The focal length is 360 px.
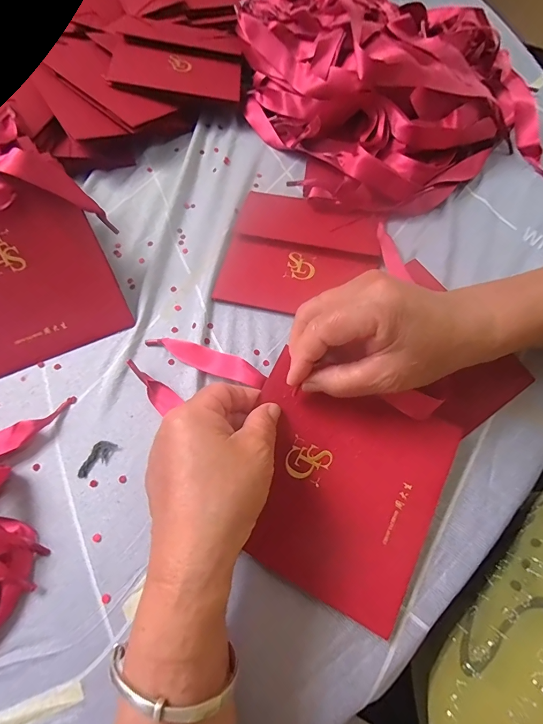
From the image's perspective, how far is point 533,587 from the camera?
0.727 ft

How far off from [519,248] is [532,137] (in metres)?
0.14

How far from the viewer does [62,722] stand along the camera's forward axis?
0.666ft

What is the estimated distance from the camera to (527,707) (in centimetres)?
18.1

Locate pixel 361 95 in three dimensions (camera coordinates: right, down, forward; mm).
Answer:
(91, -270, 361)

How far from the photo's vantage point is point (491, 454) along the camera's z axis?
0.26 metres

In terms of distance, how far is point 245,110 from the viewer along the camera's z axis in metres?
0.41

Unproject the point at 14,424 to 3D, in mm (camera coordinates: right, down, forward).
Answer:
(-193, 47, 267)

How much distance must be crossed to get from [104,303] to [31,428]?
113 mm

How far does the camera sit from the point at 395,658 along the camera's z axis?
212mm

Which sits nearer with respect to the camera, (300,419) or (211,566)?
(211,566)

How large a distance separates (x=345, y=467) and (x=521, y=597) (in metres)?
0.13

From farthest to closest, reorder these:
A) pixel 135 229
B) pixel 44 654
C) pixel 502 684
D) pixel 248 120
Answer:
1. pixel 248 120
2. pixel 135 229
3. pixel 44 654
4. pixel 502 684

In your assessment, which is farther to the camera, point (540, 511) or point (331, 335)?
point (540, 511)

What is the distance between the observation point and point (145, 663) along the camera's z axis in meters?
0.15

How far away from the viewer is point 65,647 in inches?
8.61

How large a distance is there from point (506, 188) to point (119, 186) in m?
0.41

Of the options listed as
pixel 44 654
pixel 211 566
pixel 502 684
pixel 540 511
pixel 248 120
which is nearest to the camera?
pixel 211 566

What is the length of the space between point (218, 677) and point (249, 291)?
0.26 meters

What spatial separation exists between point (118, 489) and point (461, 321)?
0.832 feet

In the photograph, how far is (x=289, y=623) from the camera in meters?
0.22

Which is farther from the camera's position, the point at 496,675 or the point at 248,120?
the point at 248,120

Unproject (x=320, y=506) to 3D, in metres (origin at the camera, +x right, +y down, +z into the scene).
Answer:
(0.033, 0.097, 0.240)
